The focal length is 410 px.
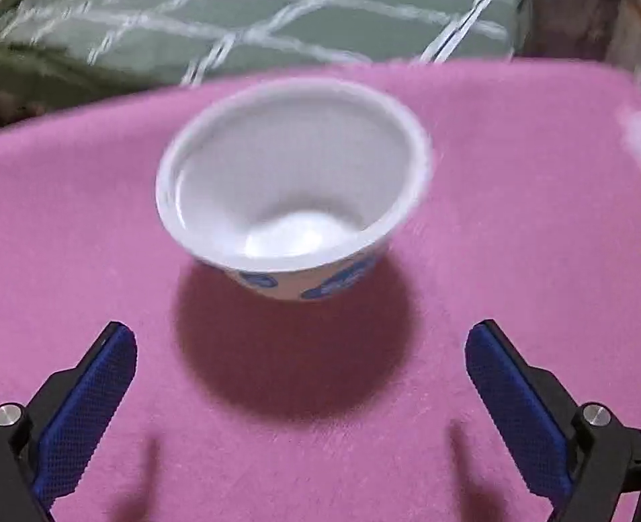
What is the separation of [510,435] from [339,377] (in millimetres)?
68

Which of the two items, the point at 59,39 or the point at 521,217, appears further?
the point at 59,39

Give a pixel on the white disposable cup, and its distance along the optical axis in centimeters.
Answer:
(293,190), 16.4 centimeters

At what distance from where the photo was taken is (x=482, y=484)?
11.6cm

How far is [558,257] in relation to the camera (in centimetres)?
16.5

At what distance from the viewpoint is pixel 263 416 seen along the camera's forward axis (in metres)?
0.133

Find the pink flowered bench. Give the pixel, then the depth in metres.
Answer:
(31, 257), 0.161 metres

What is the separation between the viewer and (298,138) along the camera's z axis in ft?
0.511

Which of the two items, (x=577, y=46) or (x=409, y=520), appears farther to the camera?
(x=577, y=46)

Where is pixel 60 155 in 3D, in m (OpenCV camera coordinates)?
(-0.142, -0.055, 0.188)

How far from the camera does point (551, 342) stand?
144 millimetres

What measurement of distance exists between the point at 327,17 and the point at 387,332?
756 millimetres

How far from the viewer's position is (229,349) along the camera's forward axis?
0.477ft

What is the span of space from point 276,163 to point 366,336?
0.075m

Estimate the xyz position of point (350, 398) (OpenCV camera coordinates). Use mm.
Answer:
(11, 47, 136)

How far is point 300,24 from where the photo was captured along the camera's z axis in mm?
696

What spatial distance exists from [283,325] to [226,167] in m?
0.063

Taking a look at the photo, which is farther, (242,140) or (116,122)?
(116,122)

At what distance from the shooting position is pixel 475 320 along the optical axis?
151 mm
